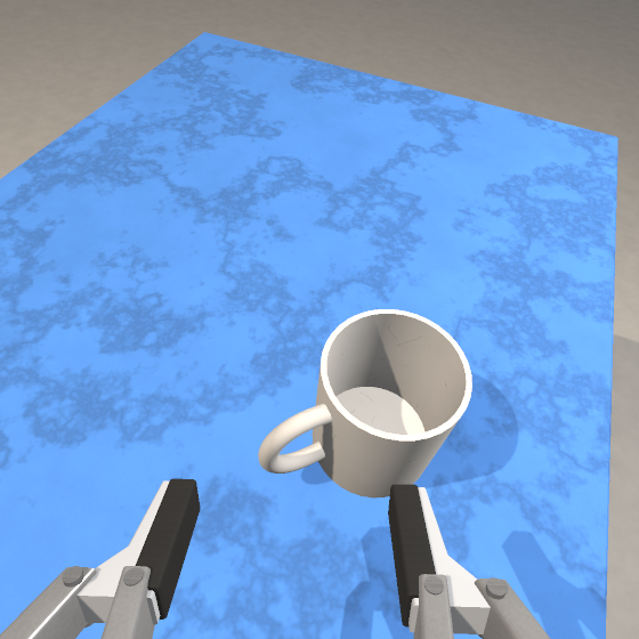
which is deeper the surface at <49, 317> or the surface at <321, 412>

The surface at <49, 317>.

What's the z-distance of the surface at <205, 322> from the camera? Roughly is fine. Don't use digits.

Thirty-four centimetres.

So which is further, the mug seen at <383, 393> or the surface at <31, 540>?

The mug seen at <383, 393>.

